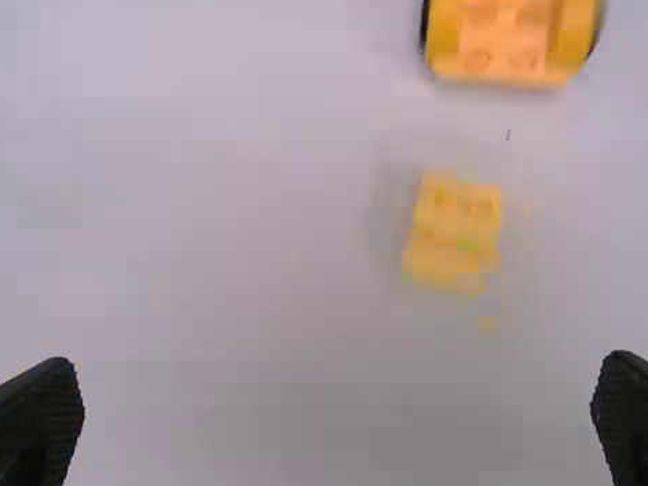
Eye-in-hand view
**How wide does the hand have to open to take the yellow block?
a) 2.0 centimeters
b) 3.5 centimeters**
b) 3.5 centimeters

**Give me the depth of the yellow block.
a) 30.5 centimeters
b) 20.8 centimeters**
b) 20.8 centimeters

